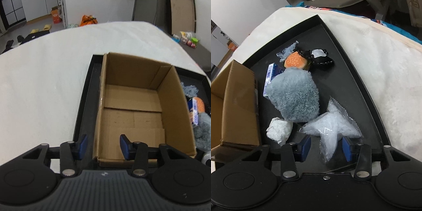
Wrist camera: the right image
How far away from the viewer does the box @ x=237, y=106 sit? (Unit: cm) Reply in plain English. From the lens, the box @ x=237, y=106 is about 19.6 cm away.
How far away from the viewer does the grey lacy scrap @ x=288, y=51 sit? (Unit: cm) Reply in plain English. From the lens, the grey lacy scrap @ x=288, y=51 is about 26.1 cm away.
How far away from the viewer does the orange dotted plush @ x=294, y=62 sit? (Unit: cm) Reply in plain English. From the lens, the orange dotted plush @ x=294, y=62 is about 23.3 cm away.
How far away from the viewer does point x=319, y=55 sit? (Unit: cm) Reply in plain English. From the lens, point x=319, y=55 is about 21.9 cm away.
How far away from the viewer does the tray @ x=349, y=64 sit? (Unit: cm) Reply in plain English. From the lens, the tray @ x=349, y=64 is about 19.4 cm away.
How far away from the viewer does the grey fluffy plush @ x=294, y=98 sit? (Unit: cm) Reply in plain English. From the lens, the grey fluffy plush @ x=294, y=98 is about 15.5 cm away.
